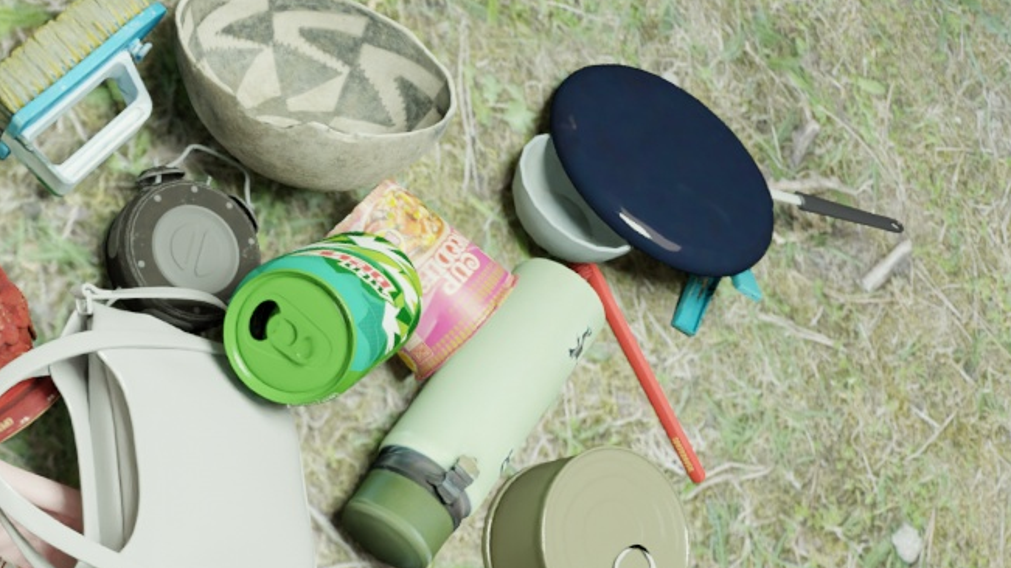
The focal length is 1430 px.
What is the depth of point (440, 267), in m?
0.88
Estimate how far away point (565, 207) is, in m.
1.01
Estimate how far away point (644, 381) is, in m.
1.06
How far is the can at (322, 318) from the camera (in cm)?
82.1
